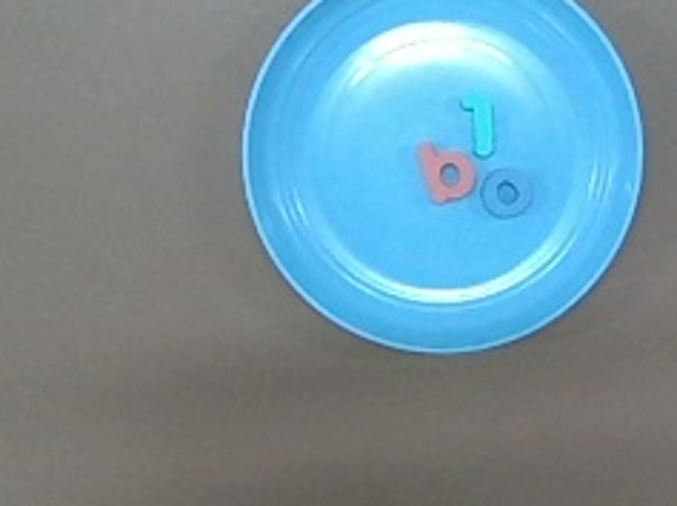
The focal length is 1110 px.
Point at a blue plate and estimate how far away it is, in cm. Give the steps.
Location: (441, 135)
Opposite edges: (244, 154), (641, 154)
Size in pixels = 641 - 244 = 397 px
Real size ~ 19.7 cm
Depth = focal length * real size / size in pixels = 1110 * 19.7 / 397 = 55.1 cm
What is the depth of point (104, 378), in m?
0.59
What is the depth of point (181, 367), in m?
0.59
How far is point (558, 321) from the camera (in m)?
0.58
